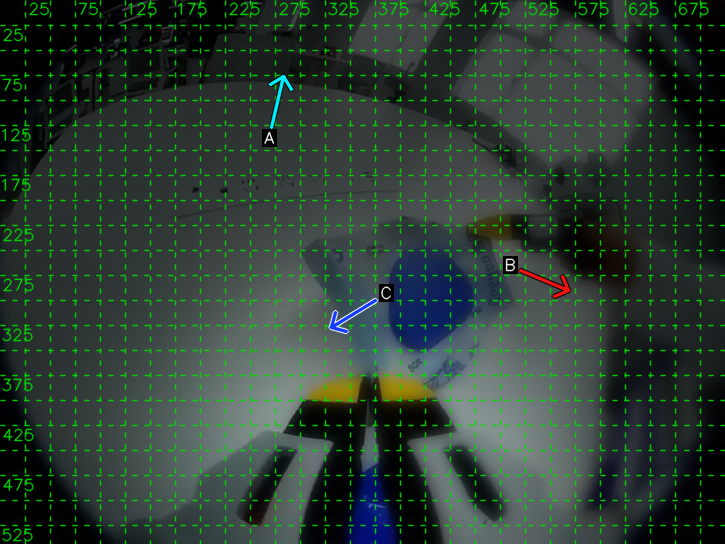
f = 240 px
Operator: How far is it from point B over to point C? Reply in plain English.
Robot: The distance of point B from point C is about 57.2 cm.
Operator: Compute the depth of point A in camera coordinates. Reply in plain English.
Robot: The camera is separated from point A by 90.9 cm.
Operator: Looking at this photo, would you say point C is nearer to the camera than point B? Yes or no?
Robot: yes
